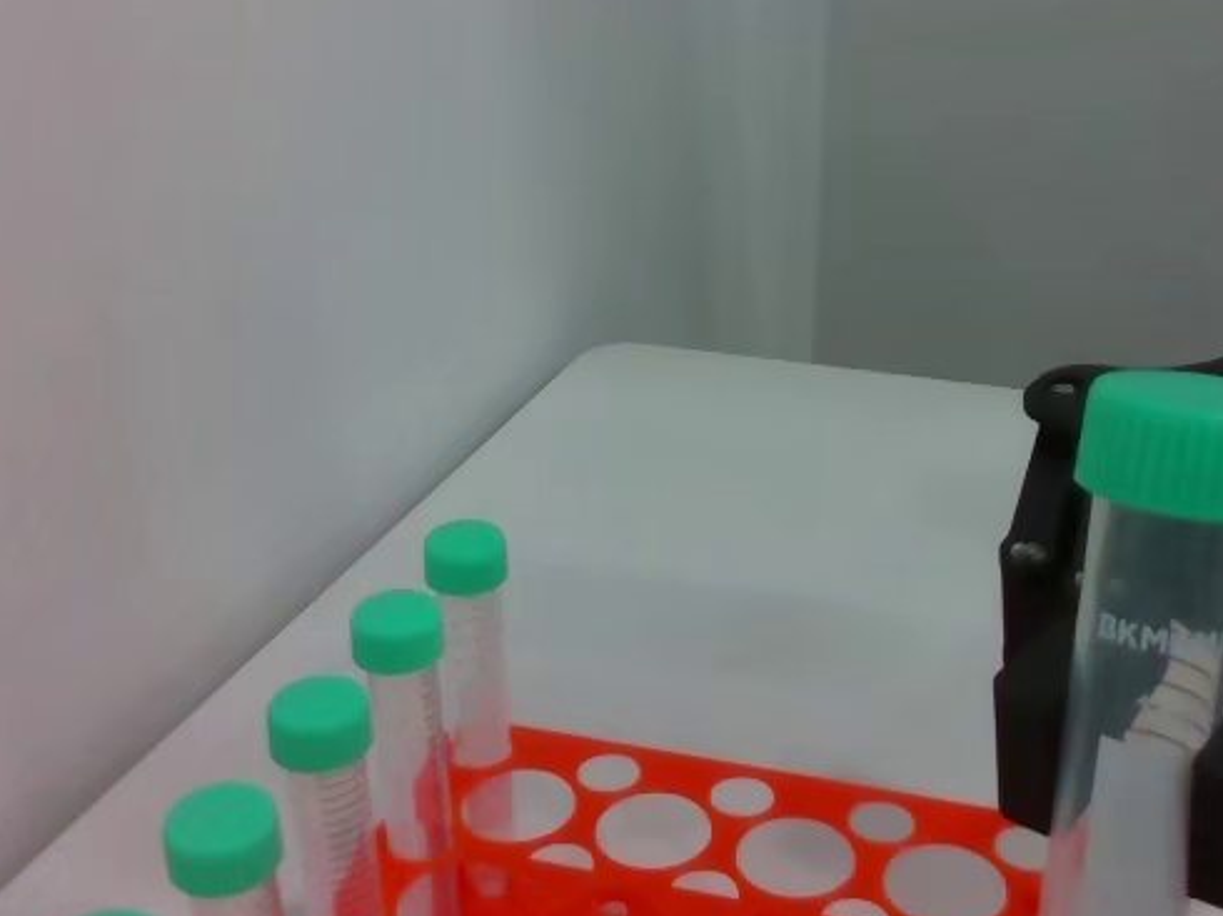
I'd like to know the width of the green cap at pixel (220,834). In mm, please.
20 mm
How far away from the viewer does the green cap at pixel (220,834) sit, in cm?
27.7 cm
